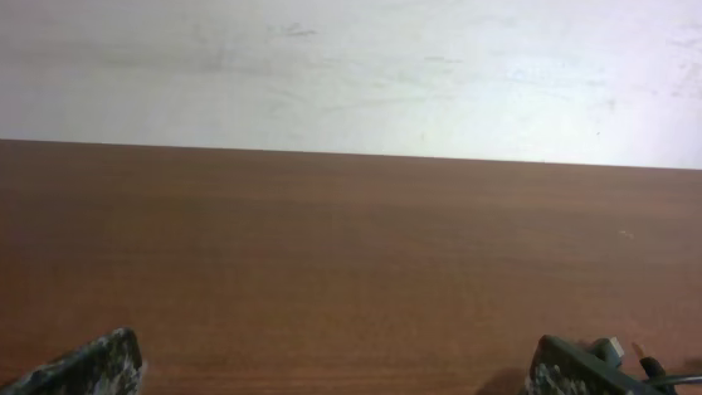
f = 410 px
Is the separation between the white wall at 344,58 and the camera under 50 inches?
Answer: yep
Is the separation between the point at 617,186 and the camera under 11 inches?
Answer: nope
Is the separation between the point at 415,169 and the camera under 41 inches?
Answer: yep
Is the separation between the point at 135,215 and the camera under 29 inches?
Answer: yep
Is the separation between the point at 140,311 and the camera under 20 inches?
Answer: yep
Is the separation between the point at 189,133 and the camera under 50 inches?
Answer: yep
